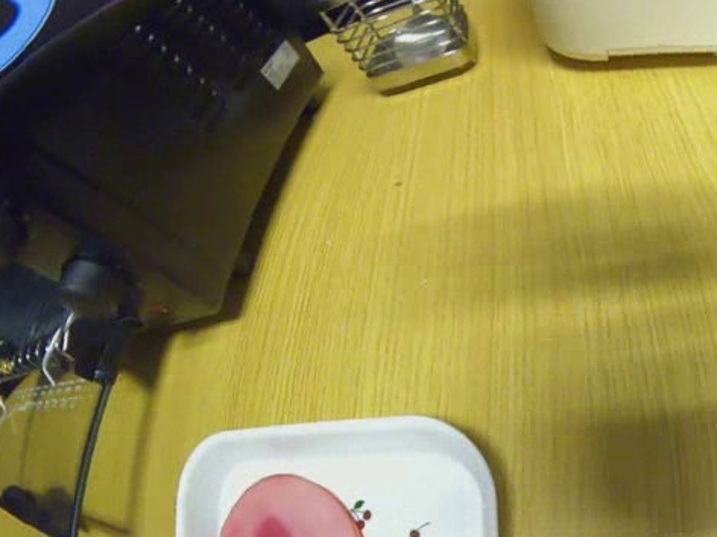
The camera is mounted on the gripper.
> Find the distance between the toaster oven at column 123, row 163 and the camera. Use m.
0.216
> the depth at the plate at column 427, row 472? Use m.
0.159
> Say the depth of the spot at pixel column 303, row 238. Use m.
0.275
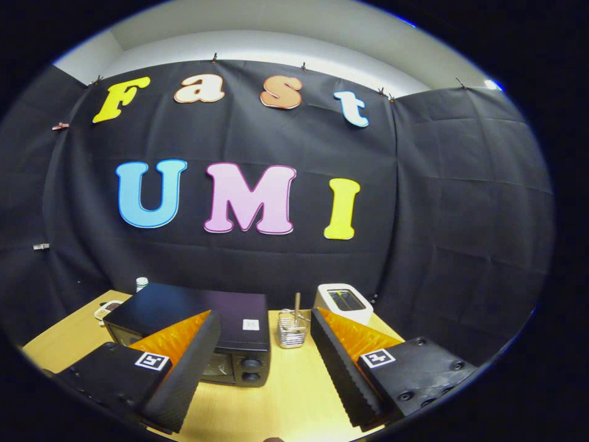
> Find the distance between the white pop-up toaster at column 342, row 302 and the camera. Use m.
0.515
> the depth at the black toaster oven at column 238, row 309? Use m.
0.378
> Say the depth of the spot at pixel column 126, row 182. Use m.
0.637
